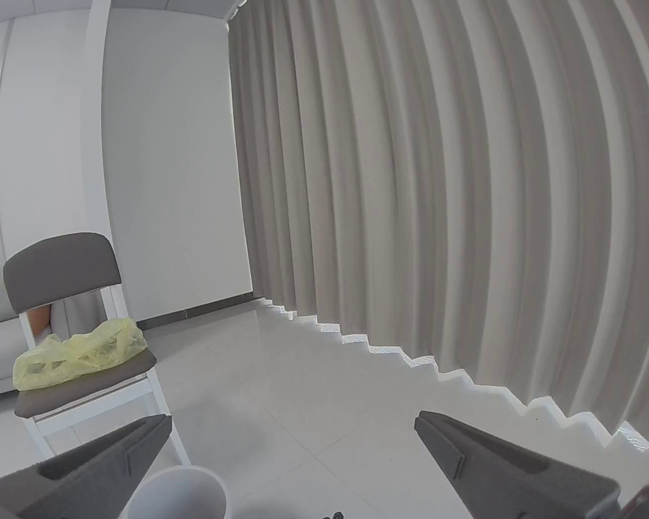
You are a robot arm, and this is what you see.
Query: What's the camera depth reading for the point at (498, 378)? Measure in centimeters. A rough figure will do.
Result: 94 cm
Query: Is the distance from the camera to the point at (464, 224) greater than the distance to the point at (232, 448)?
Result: yes
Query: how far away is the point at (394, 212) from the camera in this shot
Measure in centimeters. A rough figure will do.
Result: 128 cm
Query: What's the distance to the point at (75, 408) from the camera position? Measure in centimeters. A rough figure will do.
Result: 37 cm
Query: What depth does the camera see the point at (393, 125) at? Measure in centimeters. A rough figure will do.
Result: 116 cm
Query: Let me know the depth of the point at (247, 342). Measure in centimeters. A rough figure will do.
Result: 159 cm
